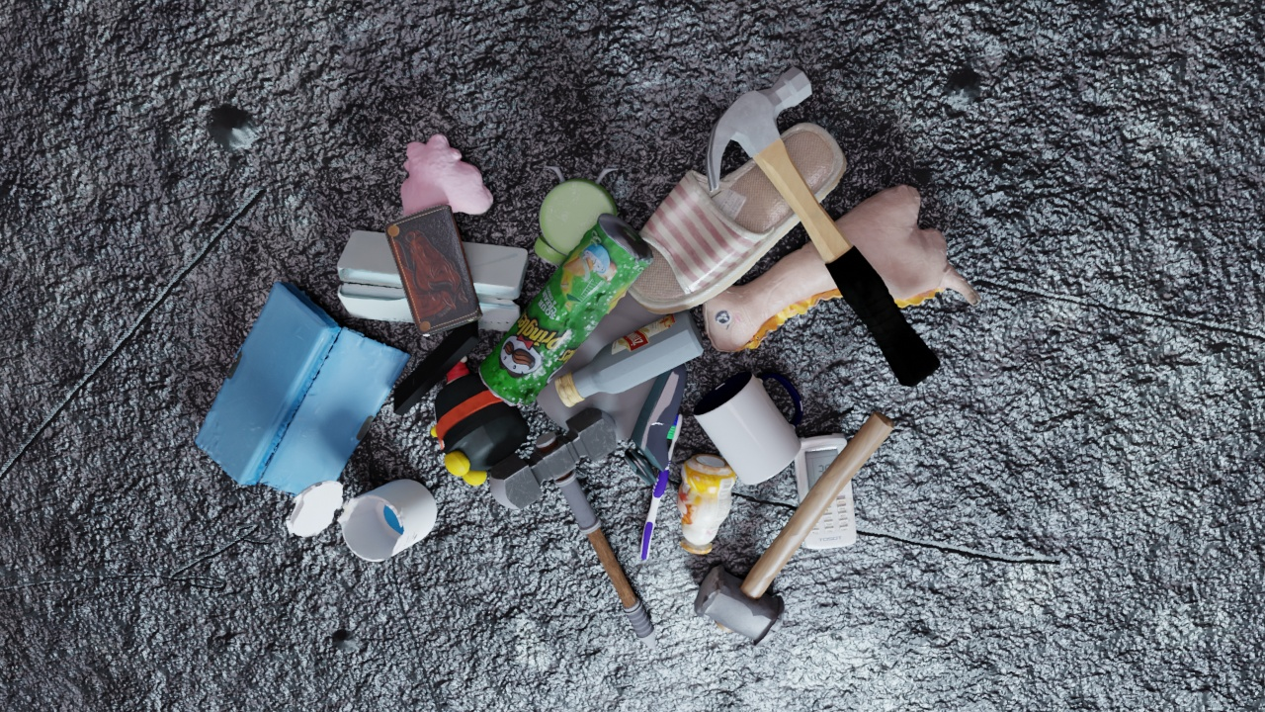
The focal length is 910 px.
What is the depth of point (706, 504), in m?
0.995
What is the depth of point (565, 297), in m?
0.907
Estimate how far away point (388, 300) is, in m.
0.952
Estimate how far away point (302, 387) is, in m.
0.993
